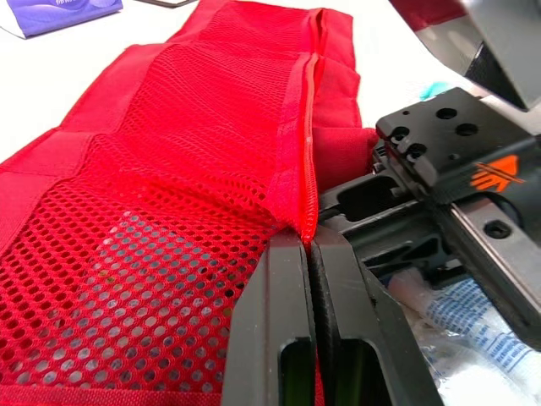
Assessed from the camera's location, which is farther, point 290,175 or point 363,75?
point 363,75

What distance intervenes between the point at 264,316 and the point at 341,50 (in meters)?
0.26

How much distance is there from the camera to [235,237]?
11.5 cm

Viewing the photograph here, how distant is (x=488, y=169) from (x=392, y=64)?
0.23 m

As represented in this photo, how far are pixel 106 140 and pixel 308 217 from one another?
0.12 meters

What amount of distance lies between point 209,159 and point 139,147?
39 millimetres

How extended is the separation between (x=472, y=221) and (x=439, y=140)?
0.096 ft

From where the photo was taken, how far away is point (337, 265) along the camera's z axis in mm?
71

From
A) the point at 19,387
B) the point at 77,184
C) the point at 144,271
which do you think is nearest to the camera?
the point at 19,387

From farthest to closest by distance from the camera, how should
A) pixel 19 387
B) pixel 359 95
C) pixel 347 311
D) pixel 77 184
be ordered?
pixel 359 95
pixel 77 184
pixel 19 387
pixel 347 311

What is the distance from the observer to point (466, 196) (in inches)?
4.13

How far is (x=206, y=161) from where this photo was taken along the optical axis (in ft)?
0.45

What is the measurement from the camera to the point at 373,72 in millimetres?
282

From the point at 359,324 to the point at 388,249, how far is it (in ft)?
0.18

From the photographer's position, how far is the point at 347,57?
26.9 cm

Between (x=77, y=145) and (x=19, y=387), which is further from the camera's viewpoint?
(x=77, y=145)

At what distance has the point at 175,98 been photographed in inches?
7.07

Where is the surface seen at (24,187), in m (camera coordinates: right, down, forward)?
(-0.107, -0.008, 0.143)

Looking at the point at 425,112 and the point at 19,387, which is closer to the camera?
the point at 19,387

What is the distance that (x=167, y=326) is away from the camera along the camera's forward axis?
0.312 feet

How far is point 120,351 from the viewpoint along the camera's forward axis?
9.1 cm

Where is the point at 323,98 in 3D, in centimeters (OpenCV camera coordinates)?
(3.1, -6.6, 20.4)

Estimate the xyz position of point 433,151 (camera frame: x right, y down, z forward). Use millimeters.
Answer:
(52, -18, 109)
